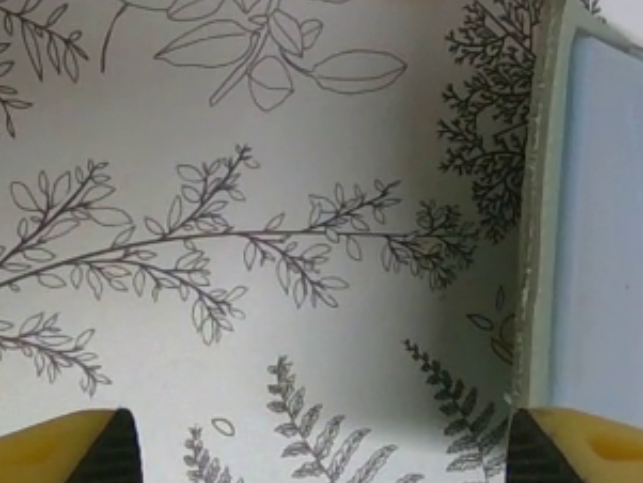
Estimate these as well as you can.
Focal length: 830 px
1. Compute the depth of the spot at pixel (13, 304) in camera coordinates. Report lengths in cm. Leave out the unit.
13.4
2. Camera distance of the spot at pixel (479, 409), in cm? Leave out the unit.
18.4
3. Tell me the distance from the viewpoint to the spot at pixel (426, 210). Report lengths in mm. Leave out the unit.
169
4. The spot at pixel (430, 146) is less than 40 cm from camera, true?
yes
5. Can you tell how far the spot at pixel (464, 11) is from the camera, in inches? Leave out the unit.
6.6
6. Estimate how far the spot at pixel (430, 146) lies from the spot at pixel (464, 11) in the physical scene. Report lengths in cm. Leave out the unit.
2.9
